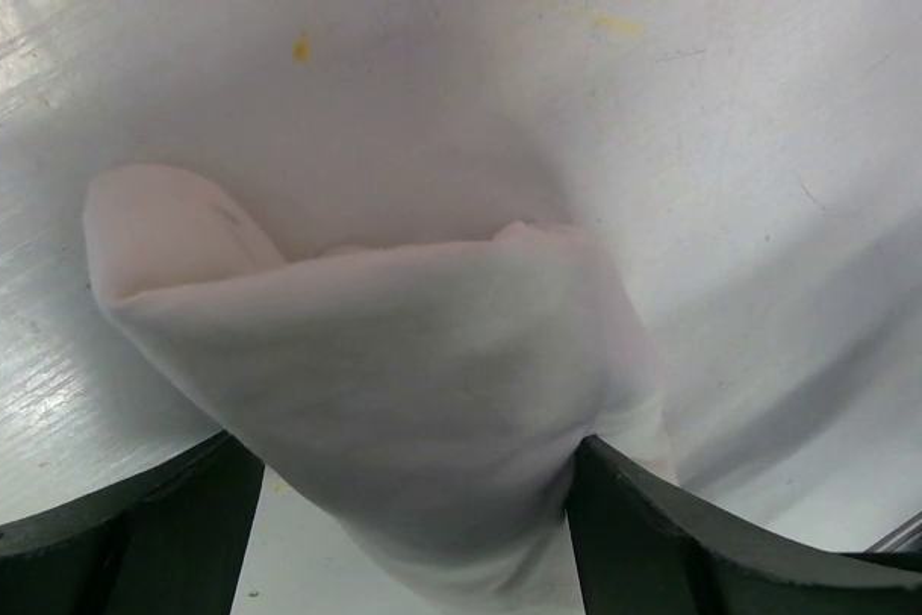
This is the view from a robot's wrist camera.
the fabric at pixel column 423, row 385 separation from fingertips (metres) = 0.029
